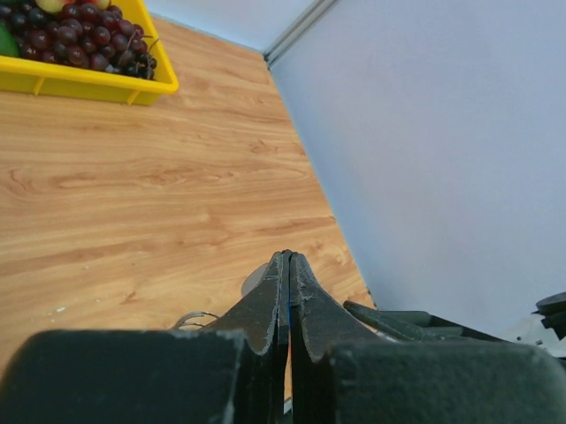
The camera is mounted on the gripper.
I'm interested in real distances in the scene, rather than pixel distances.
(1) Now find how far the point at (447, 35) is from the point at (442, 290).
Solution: Around 514 mm
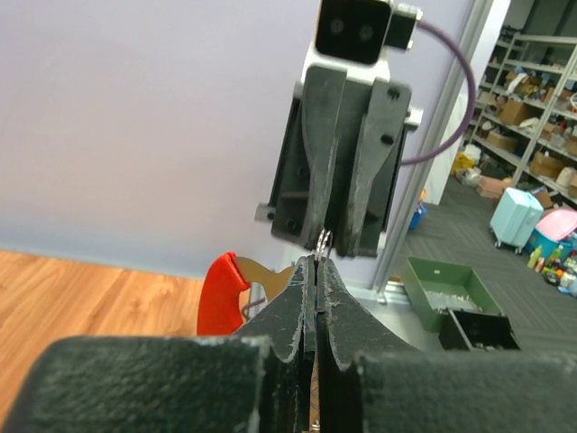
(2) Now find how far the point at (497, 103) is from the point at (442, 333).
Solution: Around 5465 mm
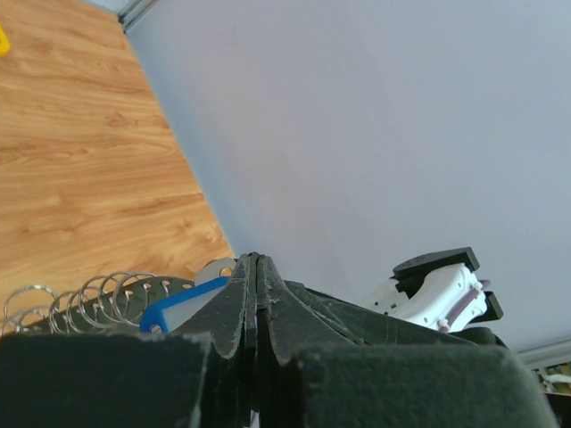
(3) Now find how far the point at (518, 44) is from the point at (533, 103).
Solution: Around 103 mm
